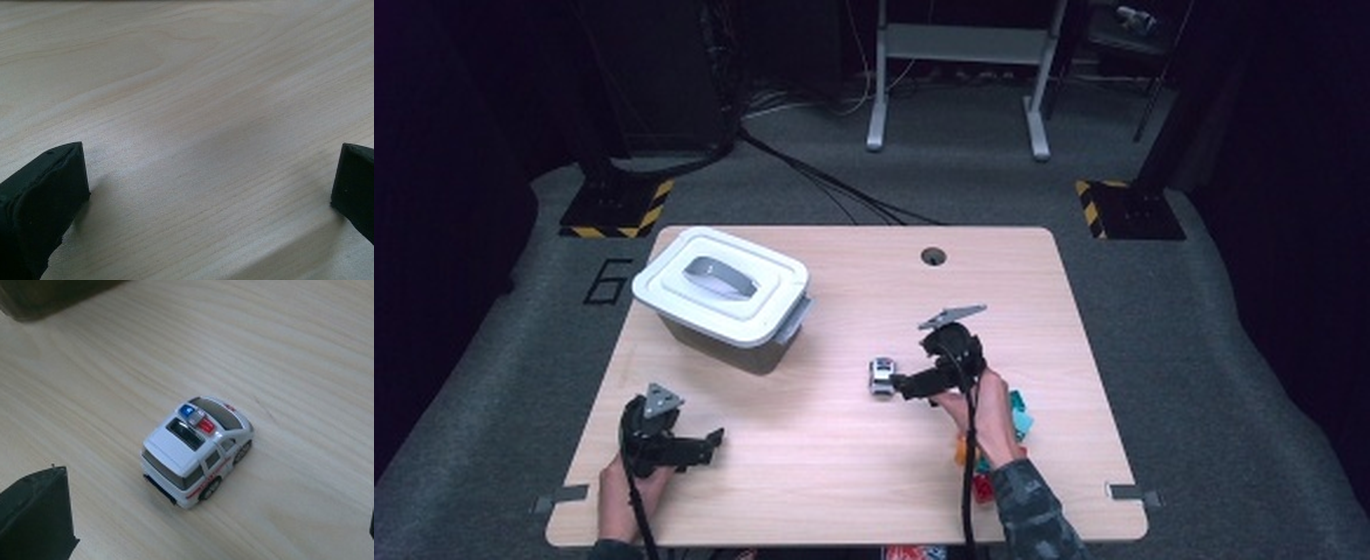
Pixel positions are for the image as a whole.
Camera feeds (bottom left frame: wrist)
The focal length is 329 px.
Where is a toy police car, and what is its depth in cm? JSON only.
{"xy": [196, 450], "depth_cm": 15.7}
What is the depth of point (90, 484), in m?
0.20
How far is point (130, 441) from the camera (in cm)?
20.6
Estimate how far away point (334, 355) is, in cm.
21.4
